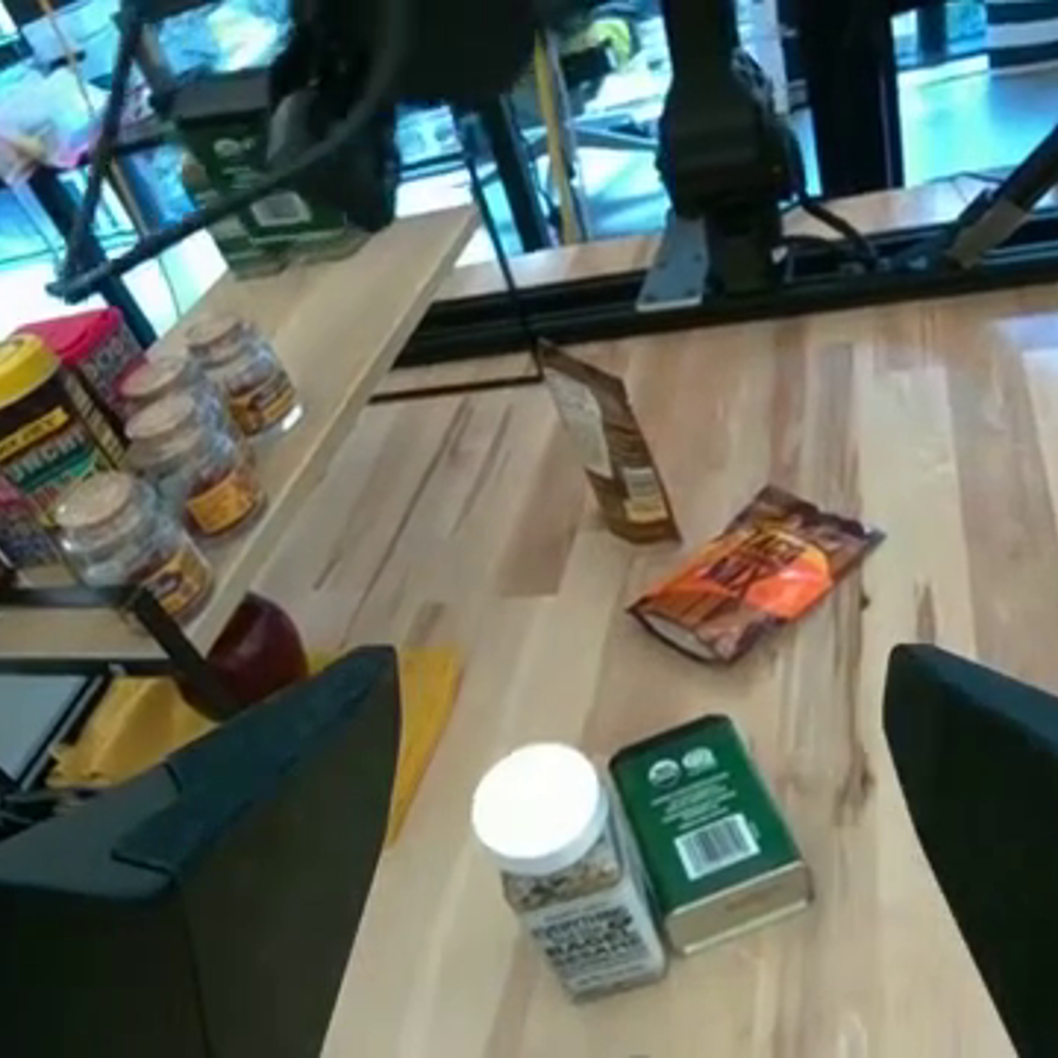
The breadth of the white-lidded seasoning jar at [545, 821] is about 0.046 m.
